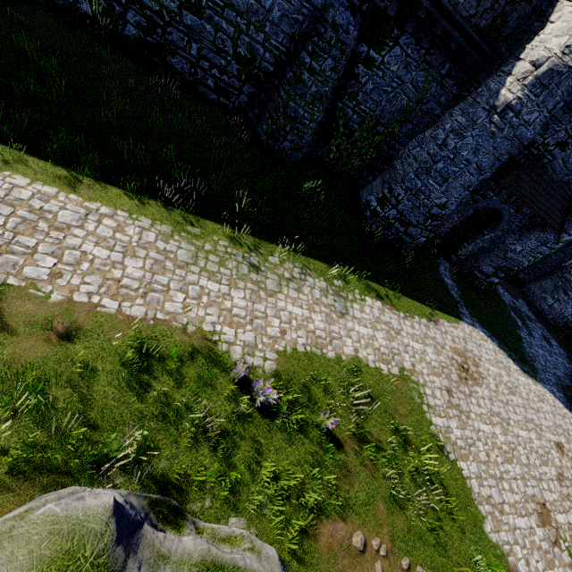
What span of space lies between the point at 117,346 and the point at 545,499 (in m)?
15.3

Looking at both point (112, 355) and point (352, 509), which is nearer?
point (112, 355)

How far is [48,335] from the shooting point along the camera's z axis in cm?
541

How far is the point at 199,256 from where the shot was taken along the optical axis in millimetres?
8281

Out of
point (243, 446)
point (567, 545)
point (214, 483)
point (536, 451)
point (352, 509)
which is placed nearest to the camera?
point (214, 483)

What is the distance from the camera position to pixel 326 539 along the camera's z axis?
6.04 metres

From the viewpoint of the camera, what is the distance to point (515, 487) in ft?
32.8

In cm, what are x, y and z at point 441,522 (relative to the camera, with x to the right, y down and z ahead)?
(417, 636, 770)

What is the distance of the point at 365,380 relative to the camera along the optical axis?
897 cm

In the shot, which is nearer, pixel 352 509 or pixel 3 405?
pixel 3 405

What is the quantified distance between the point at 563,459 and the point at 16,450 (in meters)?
19.0

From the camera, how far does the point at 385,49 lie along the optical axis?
40.5 ft

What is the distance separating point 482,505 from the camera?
28.8ft

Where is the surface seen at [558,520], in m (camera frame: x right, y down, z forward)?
(9.77, 8.42, 10.27)

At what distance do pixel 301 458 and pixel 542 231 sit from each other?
17.2 m

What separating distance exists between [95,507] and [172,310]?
13.6ft

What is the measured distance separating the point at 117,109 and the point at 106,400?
32.3 ft

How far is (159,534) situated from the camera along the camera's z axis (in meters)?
4.12

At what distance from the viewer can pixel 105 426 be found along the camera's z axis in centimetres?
507

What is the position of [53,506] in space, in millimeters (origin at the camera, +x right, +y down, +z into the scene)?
(-2749, 2601, 3377)

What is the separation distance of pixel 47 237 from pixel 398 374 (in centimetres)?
1071

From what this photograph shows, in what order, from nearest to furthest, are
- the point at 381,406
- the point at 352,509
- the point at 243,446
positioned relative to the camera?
the point at 243,446, the point at 352,509, the point at 381,406

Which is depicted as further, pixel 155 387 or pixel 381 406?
pixel 381 406
